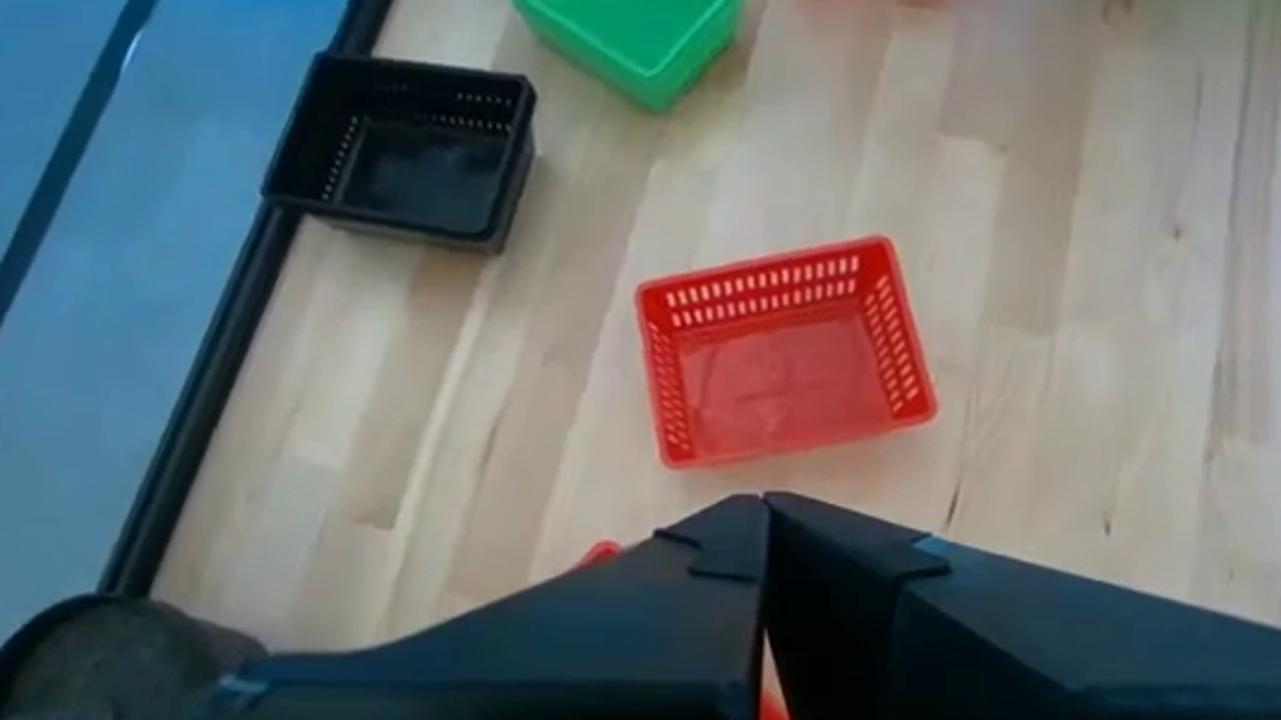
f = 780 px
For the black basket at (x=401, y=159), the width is one hundred sixty-three millimetres.
